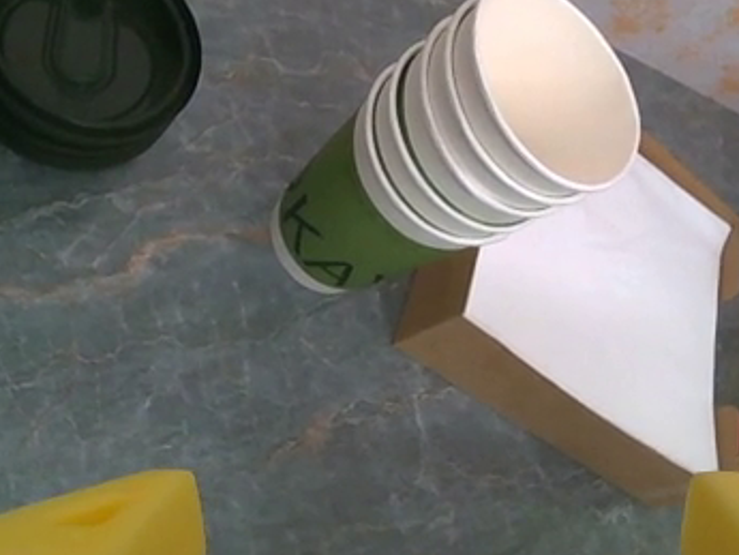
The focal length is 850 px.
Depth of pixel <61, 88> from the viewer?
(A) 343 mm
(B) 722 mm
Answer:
(A)
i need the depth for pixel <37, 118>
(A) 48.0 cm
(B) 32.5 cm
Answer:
(B)
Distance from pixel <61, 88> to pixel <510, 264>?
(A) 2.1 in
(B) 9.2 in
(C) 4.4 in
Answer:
(B)
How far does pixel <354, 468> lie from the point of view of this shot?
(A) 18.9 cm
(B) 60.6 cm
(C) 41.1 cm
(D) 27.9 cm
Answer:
(C)
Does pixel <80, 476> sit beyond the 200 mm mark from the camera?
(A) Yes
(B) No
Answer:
(A)
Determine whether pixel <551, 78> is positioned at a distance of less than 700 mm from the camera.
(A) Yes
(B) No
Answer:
(A)
